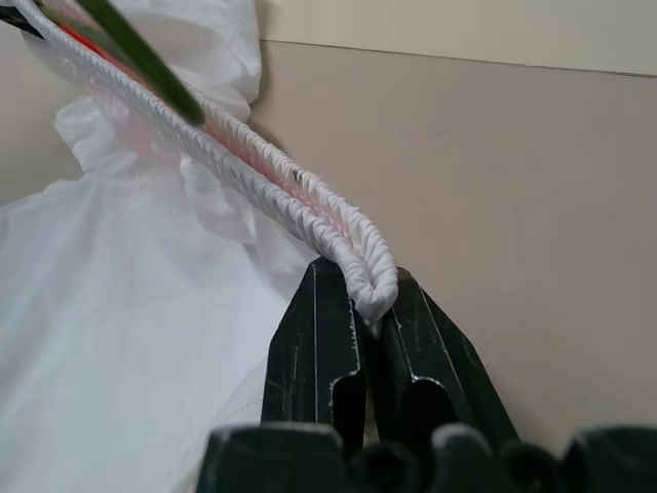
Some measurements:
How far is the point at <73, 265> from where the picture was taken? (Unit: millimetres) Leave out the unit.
243
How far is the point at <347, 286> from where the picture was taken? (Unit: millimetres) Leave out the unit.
71
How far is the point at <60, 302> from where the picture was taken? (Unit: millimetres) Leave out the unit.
231
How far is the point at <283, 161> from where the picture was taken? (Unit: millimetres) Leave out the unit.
97
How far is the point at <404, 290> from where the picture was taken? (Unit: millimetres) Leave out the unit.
71
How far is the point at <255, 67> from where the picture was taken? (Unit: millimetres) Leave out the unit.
275
